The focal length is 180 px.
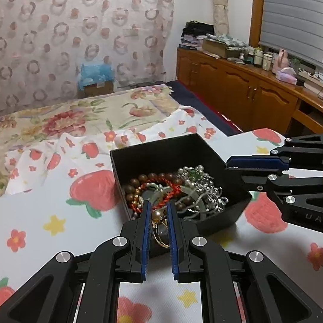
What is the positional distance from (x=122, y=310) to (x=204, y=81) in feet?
6.405

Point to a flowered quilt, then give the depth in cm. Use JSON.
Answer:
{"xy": [55, 121], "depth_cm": 94.5}

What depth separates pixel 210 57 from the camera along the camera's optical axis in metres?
1.537

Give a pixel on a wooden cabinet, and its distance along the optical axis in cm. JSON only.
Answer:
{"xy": [234, 85], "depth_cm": 141.0}

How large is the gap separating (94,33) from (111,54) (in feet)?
1.030

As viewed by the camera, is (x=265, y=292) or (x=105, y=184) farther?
(x=105, y=184)

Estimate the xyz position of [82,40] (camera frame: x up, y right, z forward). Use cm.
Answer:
(121.8, -79.2, 142.5)

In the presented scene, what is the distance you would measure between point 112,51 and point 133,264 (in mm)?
2046

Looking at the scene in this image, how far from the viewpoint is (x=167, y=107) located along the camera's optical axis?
109.5 cm

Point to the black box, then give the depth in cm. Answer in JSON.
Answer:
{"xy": [220, 216], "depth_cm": 17.1}

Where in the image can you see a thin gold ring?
[162, 236]

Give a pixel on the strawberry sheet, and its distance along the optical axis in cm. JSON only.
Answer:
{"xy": [40, 225], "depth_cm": 19.6}

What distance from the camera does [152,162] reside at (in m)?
0.258

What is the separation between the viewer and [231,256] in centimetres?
7.4

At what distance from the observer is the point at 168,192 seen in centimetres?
21.0

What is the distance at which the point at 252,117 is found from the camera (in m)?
1.356

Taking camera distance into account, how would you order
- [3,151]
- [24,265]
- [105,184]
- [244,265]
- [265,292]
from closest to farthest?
[265,292], [244,265], [24,265], [105,184], [3,151]

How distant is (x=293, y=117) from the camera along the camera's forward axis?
3.327 feet

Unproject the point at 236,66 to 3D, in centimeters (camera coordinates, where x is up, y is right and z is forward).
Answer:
(79.6, 63.7, 130.3)

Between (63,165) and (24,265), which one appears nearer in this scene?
(24,265)

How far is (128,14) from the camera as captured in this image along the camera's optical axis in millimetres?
1428

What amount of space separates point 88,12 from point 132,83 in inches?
38.31
